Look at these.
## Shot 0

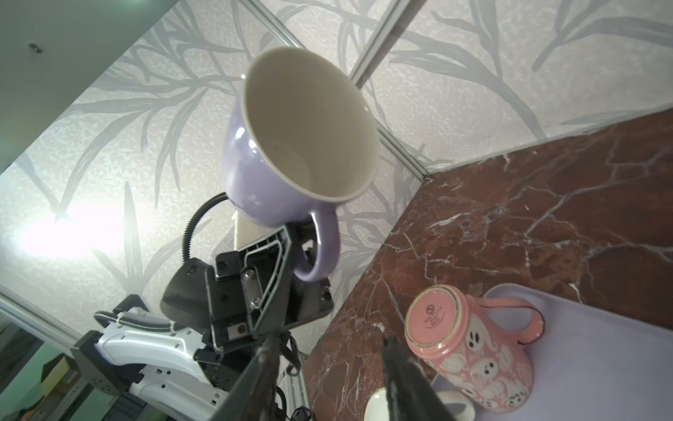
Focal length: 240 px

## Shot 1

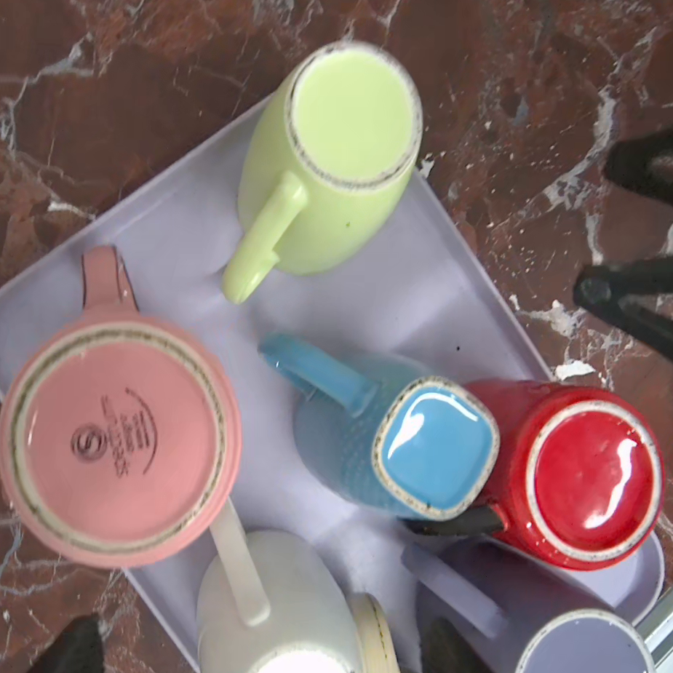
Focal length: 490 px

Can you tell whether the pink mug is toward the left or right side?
left
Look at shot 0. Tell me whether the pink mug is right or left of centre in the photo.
right
